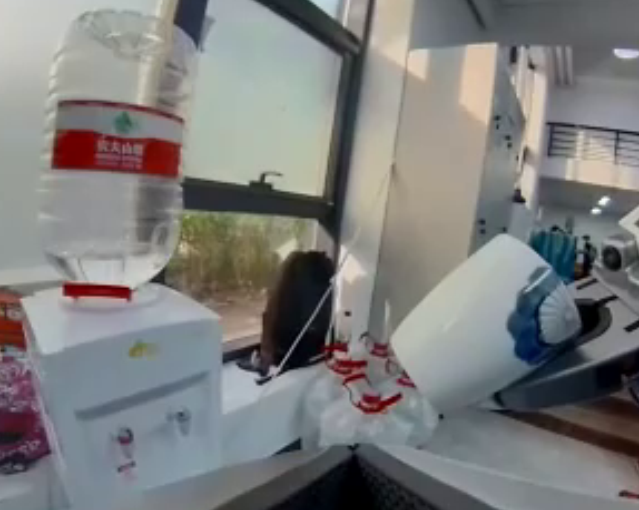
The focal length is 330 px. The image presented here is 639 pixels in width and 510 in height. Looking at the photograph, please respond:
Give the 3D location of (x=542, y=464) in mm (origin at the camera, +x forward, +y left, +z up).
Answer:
(1306, -1114, -1070)

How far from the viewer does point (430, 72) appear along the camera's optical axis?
1404mm

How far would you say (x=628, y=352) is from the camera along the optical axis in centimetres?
13.8

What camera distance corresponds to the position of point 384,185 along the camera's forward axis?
5.180 ft

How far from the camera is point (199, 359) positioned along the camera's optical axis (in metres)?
0.590

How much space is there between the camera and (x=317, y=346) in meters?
1.413

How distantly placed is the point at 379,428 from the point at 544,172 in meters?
7.518

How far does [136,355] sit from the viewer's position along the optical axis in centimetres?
48.8

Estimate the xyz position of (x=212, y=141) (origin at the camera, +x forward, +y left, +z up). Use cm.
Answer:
(119.9, 39.6, 41.8)

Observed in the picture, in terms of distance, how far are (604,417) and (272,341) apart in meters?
2.042

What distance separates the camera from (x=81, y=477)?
42.6 cm

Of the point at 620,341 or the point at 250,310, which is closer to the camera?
the point at 620,341

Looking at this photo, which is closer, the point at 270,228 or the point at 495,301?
the point at 495,301

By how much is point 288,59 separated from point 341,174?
0.613 metres

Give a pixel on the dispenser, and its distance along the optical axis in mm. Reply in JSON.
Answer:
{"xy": [119, 397], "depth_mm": 472}

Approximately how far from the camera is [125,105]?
449 mm

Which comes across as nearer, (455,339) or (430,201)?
(455,339)

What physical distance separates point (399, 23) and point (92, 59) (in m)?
1.563
